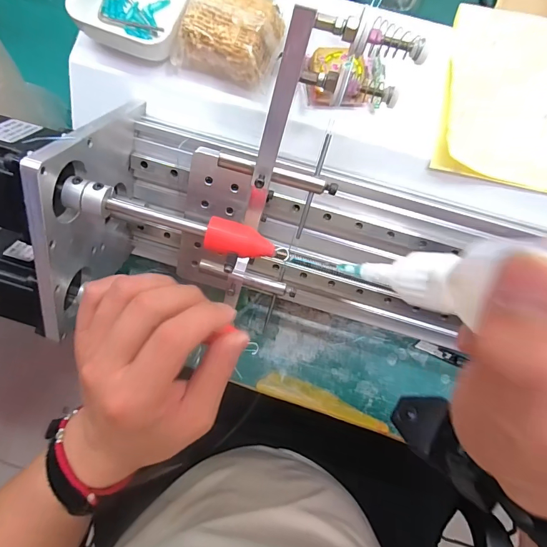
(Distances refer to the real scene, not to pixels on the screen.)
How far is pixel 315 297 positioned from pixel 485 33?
0.251 meters

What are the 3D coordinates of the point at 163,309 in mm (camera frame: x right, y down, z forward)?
(-61, 19, 204)

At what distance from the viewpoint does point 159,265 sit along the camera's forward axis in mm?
393

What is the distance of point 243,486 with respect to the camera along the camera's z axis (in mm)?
421

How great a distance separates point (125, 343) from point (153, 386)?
2.8cm

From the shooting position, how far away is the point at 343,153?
29.9cm

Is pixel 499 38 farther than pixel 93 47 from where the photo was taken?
Yes

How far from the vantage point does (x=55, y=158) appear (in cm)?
18.6

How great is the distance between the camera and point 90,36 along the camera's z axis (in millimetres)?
269

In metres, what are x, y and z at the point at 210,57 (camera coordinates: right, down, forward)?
(-0.046, -0.154, 0.262)

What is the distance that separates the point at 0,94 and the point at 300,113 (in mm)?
229

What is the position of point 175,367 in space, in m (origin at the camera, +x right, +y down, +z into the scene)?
(-0.053, 0.050, 0.200)

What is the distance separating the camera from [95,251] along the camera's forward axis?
0.883 feet

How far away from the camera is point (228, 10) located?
25.1 centimetres

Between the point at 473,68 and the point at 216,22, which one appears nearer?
the point at 216,22

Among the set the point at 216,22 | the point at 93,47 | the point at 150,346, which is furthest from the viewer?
the point at 93,47

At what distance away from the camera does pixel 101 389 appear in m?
0.197

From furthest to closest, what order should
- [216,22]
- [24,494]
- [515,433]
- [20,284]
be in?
[24,494], [216,22], [20,284], [515,433]

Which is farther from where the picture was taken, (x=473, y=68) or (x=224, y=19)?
(x=473, y=68)

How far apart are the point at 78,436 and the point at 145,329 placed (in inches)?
4.60

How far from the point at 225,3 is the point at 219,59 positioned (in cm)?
3.5

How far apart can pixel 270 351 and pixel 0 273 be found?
0.250m

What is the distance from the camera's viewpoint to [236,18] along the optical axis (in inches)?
9.93
